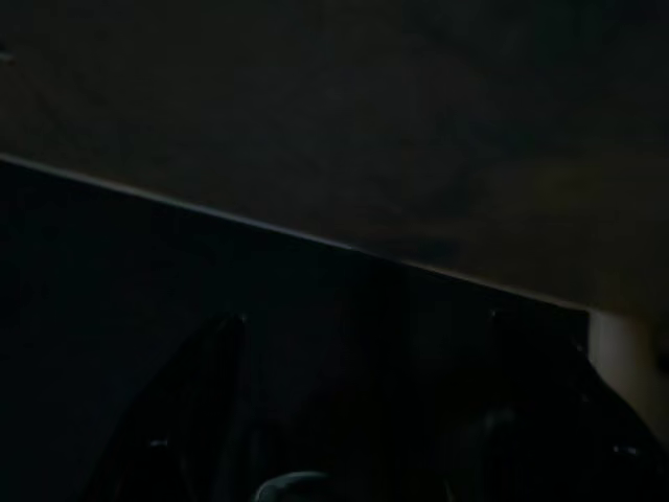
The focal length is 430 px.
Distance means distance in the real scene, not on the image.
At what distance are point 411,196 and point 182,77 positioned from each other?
0.21 m

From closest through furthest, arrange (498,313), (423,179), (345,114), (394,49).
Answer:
(498,313)
(394,49)
(345,114)
(423,179)

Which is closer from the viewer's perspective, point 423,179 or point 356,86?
point 356,86

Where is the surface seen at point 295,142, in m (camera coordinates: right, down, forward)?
(-0.035, -0.080, 0.329)

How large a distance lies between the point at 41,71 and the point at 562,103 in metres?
0.35

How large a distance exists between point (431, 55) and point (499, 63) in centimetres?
3.4

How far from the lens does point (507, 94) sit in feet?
0.77

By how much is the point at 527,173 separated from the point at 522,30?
13.3cm

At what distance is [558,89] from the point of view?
0.736ft

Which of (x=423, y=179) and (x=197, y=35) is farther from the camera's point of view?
(x=423, y=179)

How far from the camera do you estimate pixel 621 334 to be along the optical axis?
2.761 feet

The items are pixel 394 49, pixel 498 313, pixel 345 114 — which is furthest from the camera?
pixel 345 114

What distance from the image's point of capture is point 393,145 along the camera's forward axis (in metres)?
0.31

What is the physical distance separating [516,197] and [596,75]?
0.14 m

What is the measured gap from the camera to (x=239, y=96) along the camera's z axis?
0.28 m

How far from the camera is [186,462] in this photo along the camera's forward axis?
0.219 feet

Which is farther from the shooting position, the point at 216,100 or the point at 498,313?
the point at 216,100

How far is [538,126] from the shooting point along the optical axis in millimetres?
255

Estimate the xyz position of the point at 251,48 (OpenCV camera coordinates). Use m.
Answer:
(-0.050, -0.110, 0.236)

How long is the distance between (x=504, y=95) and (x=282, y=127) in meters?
0.15

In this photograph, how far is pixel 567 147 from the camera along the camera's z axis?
271mm

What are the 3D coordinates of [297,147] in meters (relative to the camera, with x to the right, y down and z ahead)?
(-0.034, -0.078, 0.338)

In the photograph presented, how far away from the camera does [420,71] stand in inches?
9.06
